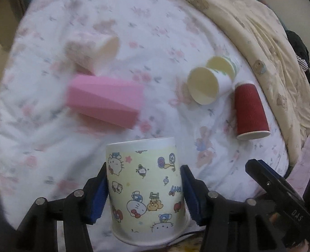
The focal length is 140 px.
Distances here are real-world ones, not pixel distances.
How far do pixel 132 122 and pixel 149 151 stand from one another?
0.325 ft

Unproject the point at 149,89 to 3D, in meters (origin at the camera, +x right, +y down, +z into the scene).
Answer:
(-0.008, -0.063, 0.235)

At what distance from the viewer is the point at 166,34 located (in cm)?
27.7

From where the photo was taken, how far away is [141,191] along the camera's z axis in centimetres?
7.3

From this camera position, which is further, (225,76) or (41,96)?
(225,76)

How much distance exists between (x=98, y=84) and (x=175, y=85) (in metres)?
0.149

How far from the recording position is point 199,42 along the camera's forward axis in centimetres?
31.1

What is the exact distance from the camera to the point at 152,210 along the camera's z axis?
2.83 inches

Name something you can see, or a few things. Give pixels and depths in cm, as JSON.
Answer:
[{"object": "pale yellow cartoon-print cup", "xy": [144, 190], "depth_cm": 7.4}, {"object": "red cup", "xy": [250, 112], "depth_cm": 24.8}, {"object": "floral paper cup", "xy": [92, 49], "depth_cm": 15.0}, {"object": "pink faceted cup", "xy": [104, 100], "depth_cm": 15.3}]

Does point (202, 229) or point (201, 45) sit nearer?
point (202, 229)

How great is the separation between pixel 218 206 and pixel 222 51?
0.388 meters

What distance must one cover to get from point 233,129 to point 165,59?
0.709ft

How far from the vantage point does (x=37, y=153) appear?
0.148 metres

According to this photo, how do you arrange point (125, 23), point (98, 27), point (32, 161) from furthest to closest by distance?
point (125, 23) → point (98, 27) → point (32, 161)

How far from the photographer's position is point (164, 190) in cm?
7.6

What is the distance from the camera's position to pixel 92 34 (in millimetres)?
155

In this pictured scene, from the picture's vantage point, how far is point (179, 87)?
0.257 meters

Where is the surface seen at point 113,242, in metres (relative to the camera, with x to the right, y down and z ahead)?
(-0.062, 0.181, 0.153)
